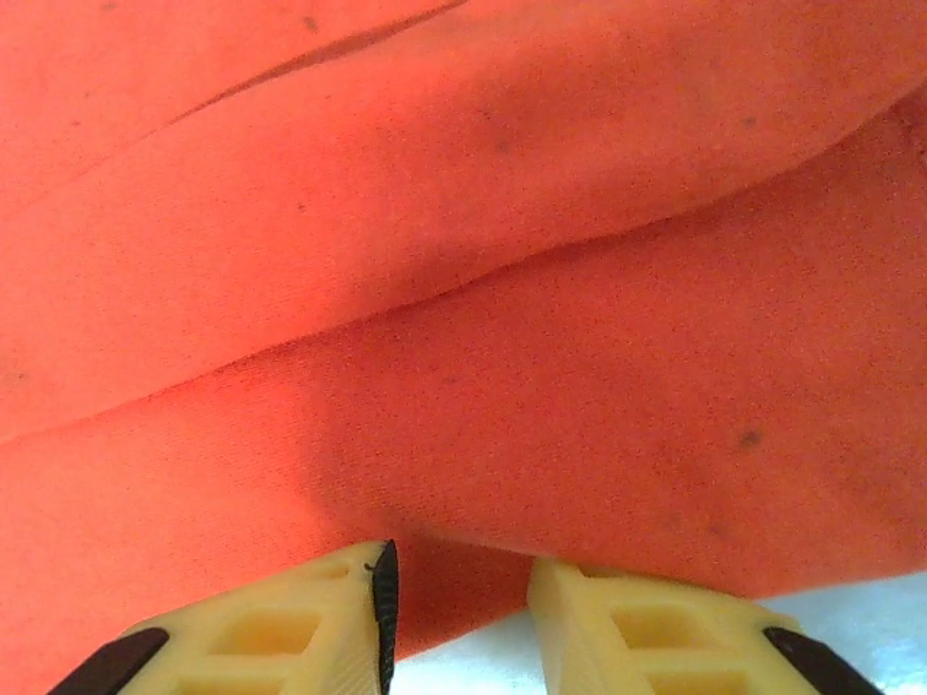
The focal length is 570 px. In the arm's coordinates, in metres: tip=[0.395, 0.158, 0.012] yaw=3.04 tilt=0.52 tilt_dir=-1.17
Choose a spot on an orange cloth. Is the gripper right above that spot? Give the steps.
Orange cloth: pixel (365, 290)
Going straight down, the gripper lands at: (467, 568)
Offset right in the picture ≈ -0.013 m
Offset up in the picture ≈ 0.045 m
Picture right, in the arm's axes = (cos(yaw), sin(yaw)) = (cos(3.04), sin(3.04)) = (-0.995, 0.101)
Picture up, in the arm's axes = (-sin(yaw), cos(yaw)) = (-0.101, -0.995)
Move = offset right × picture right + offset up × picture up = -0.013 × (-0.995, 0.101) + 0.045 × (-0.101, -0.995) = (0.008, -0.046) m
New position = tip + move = (0.395, 0.158) + (0.008, -0.046) = (0.403, 0.112) m
Distance to move = √(0.008² + (-0.046)²) = 0.047 m
Lined up (within 0.02 m)? 0.047 ≥ 0.02, so no
